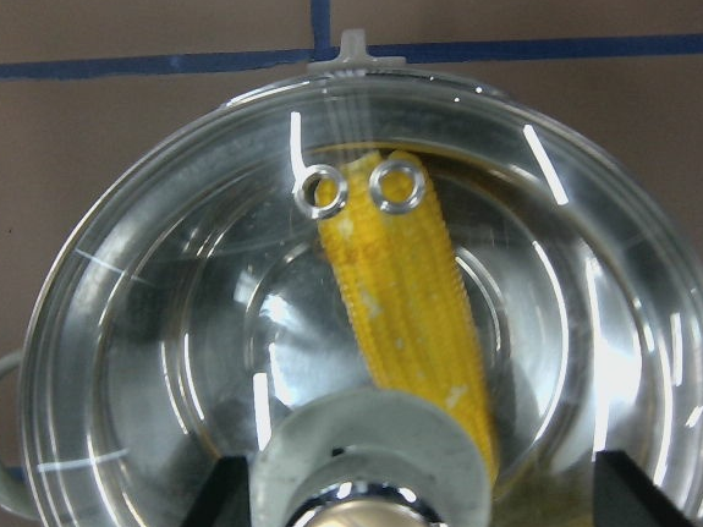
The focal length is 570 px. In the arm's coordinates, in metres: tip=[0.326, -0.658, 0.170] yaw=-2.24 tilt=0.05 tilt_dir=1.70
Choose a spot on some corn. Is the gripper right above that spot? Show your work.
Corn: pixel (395, 270)
Spot straight below the gripper: (418, 467)
Gap right in the picture: about -0.006 m
Gap up in the picture: about 0.046 m
Picture right, in the arm's axes = (cos(yaw), sin(yaw)) = (cos(-2.24), sin(-2.24)) = (-0.620, -0.784)
Picture up, in the arm's axes = (-sin(yaw), cos(yaw)) = (0.784, -0.620)
Move = gap right * picture right + gap up * picture up = -0.006 * (-0.620, -0.784) + 0.046 * (0.784, -0.620) = (0.040, -0.024) m
New position = tip + move = (0.326, -0.658) + (0.040, -0.024) = (0.366, -0.682) m
Distance to move = sqrt(0.040^2 + (-0.024)^2) = 0.047 m
Lined up (within 0.02 m)? 0.047 >= 0.02, so no
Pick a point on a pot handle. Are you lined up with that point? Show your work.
Pot handle: pixel (4, 490)
Spot straight below the gripper: (418, 467)
Gap right in the picture: about -0.156 m
Gap up in the picture: about -0.034 m
Picture right, in the arm's axes = (cos(yaw), sin(yaw)) = (cos(-2.24), sin(-2.24)) = (-0.620, -0.784)
Picture up, in the arm's axes = (-sin(yaw), cos(yaw)) = (0.784, -0.620)
Move = gap right * picture right + gap up * picture up = -0.156 * (-0.620, -0.784) + (-0.034) * (0.784, -0.620) = (0.070, 0.143) m
New position = tip + move = (0.326, -0.658) + (0.070, 0.143) = (0.396, -0.515) m
Distance to move = sqrt(0.070^2 + 0.143^2) = 0.159 m
Lined up (within 0.02 m)? 0.159 >= 0.02, so no
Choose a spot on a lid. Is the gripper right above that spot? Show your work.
Lid: pixel (393, 229)
Spot straight below the gripper: (418, 467)
Gap right in the picture: about -0.007 m
Gap up in the picture: about 0.062 m
Picture right, in the arm's axes = (cos(yaw), sin(yaw)) = (cos(-2.24), sin(-2.24)) = (-0.620, -0.784)
Picture up, in the arm's axes = (-sin(yaw), cos(yaw)) = (0.784, -0.620)
Move = gap right * picture right + gap up * picture up = -0.007 * (-0.620, -0.784) + 0.062 * (0.784, -0.620) = (0.053, -0.033) m
New position = tip + move = (0.326, -0.658) + (0.053, -0.033) = (0.379, -0.691) m
Distance to move = sqrt(0.053^2 + (-0.033)^2) = 0.062 m
Lined up (within 0.02 m)? 0.062 >= 0.02, so no
